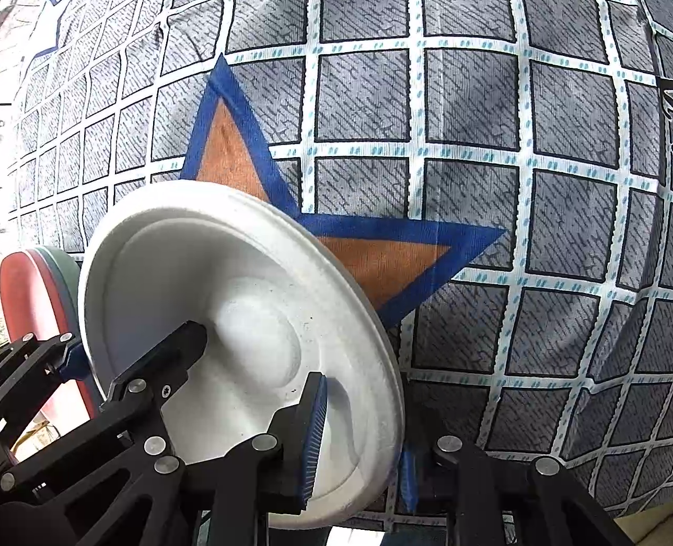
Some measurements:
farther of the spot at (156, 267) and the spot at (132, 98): spot at (132, 98)
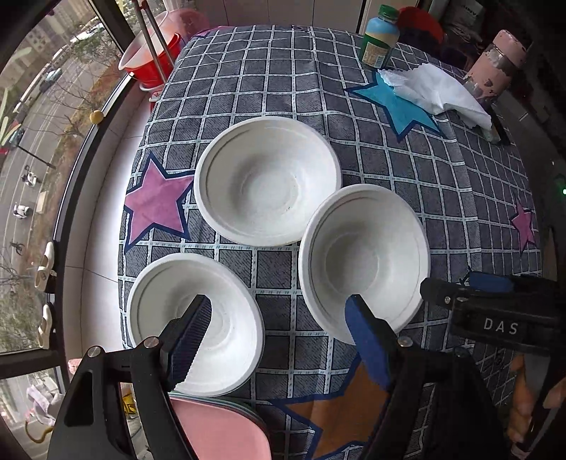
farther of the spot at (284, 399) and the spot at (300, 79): spot at (300, 79)
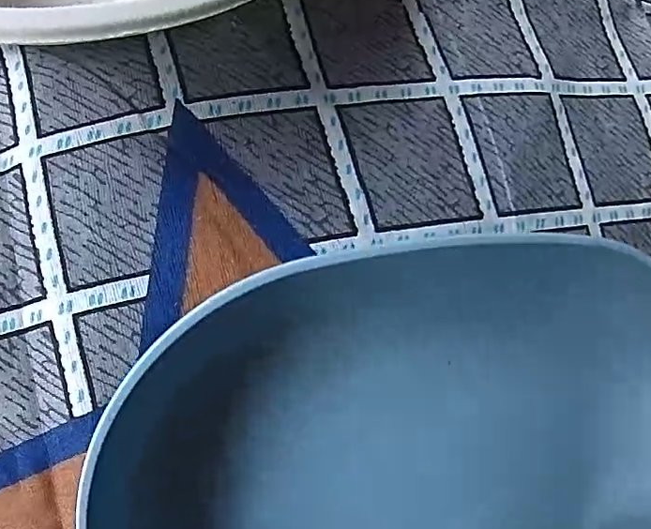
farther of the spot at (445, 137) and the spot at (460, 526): spot at (445, 137)
